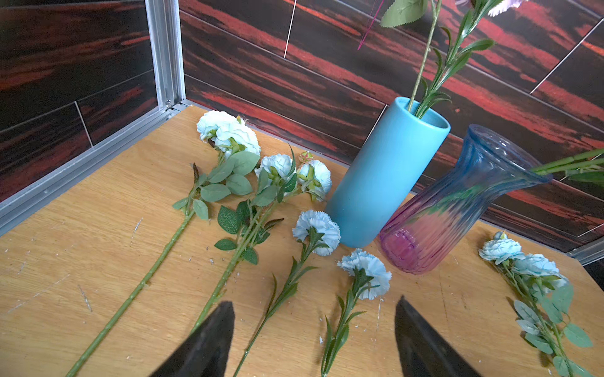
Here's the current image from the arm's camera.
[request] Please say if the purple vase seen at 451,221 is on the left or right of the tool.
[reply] Right
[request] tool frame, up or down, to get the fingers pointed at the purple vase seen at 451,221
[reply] Down
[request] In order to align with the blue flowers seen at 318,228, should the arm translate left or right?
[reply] Right
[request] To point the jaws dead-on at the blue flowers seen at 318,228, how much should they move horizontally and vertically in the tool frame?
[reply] 0.014 m to the right, 0.094 m down
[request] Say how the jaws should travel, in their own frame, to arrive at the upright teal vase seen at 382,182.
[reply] 0.094 m to the right, 0.025 m down, 0.183 m forward
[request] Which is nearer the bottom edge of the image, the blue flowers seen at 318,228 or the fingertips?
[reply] The fingertips
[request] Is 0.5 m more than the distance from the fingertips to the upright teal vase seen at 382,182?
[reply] Yes
